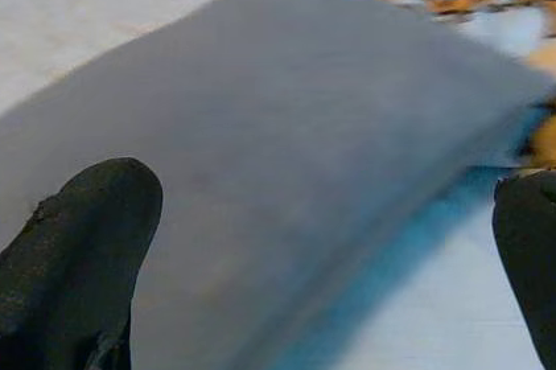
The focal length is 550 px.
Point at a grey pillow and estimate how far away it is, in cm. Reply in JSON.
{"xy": [304, 110], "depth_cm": 27.8}
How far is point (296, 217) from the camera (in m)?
0.249
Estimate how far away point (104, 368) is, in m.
0.078
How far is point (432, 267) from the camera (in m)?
0.350
